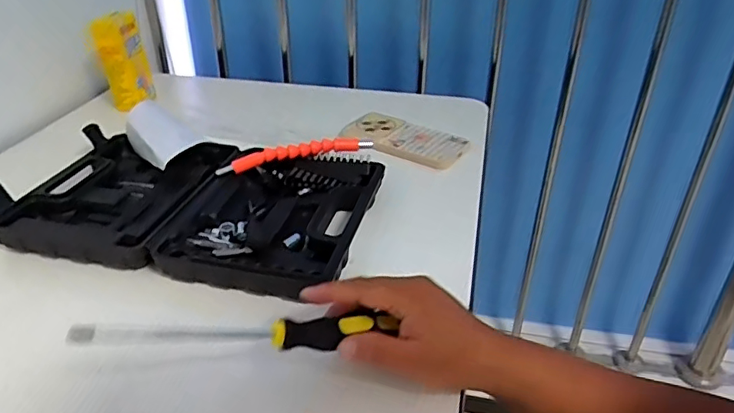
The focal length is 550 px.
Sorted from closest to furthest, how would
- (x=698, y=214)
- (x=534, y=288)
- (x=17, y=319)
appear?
(x=17, y=319) < (x=698, y=214) < (x=534, y=288)

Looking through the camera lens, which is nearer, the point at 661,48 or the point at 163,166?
the point at 163,166

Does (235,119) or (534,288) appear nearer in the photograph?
(235,119)

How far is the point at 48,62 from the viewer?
1.109m

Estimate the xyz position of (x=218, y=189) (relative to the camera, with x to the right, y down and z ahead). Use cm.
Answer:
(-15.2, -1.8, 56.0)

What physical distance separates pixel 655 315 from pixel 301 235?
1.048 meters

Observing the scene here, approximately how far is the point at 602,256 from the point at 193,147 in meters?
0.906

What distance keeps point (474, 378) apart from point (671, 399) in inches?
5.85

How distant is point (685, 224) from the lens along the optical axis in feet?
3.680

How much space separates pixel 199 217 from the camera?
0.533 meters

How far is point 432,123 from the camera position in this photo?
0.953m

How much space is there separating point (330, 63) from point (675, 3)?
551 millimetres

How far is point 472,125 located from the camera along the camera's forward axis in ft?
3.070

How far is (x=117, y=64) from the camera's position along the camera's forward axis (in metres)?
0.772

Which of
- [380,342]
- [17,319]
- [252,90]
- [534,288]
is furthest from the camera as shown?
[534,288]

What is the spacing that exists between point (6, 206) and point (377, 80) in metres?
0.798

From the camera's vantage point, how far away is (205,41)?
1074 millimetres

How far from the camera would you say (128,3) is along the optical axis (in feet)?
3.286

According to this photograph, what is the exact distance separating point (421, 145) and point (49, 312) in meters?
0.440

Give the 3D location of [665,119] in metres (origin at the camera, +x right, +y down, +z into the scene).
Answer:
(0.518, -0.151, 0.955)

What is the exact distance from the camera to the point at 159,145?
0.623m

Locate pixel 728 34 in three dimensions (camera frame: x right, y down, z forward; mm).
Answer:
(574, -273, 873)

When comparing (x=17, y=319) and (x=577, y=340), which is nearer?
(x=17, y=319)
